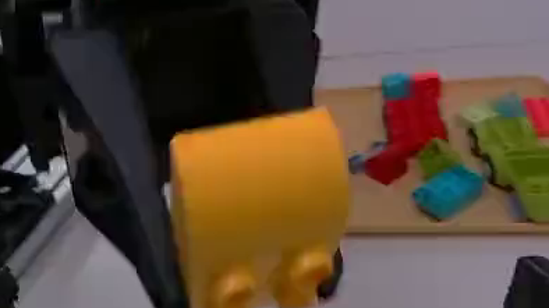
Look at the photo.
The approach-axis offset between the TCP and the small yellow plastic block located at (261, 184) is 1 cm.
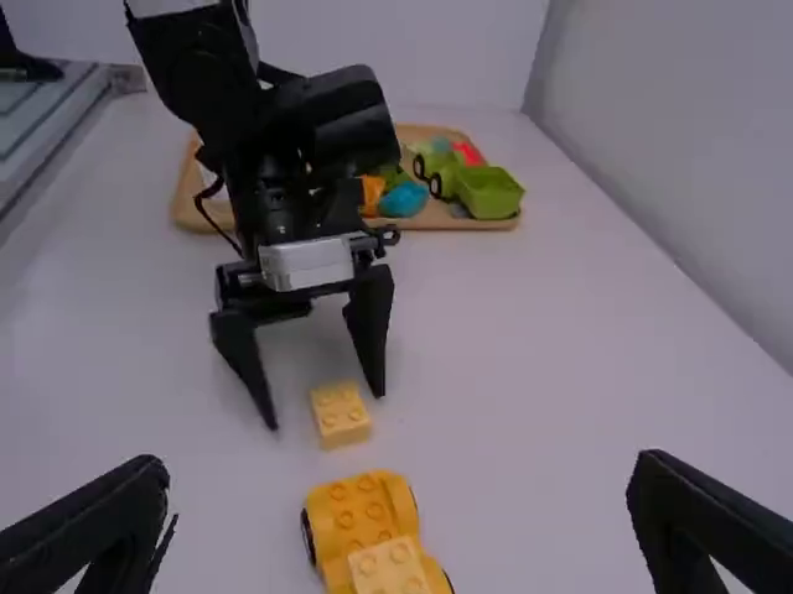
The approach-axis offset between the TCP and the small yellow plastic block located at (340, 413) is 18 cm.
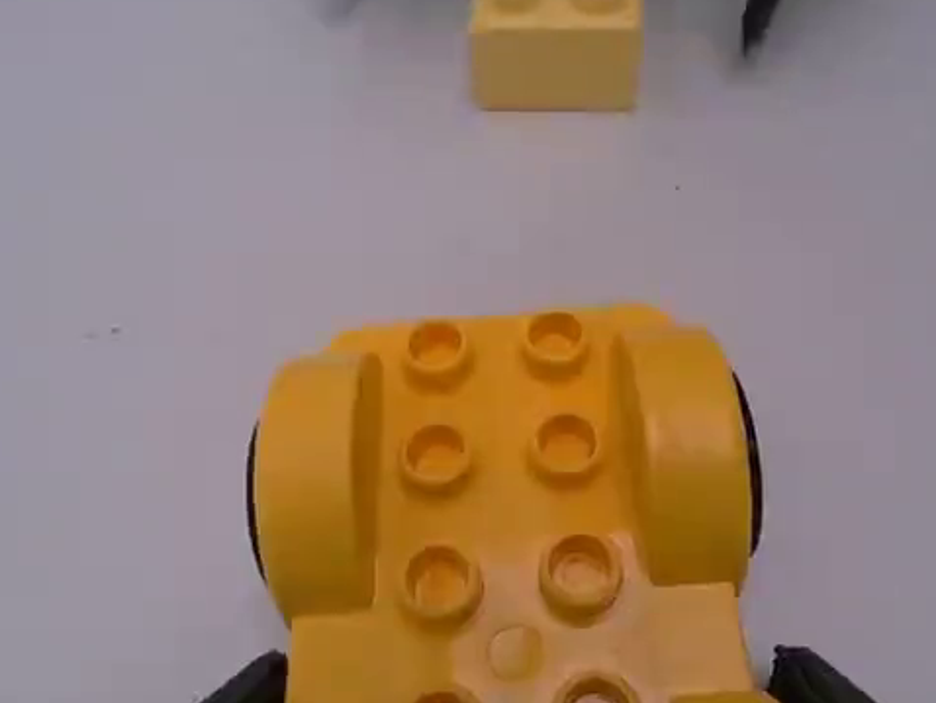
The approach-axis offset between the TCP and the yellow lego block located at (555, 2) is 9 cm.
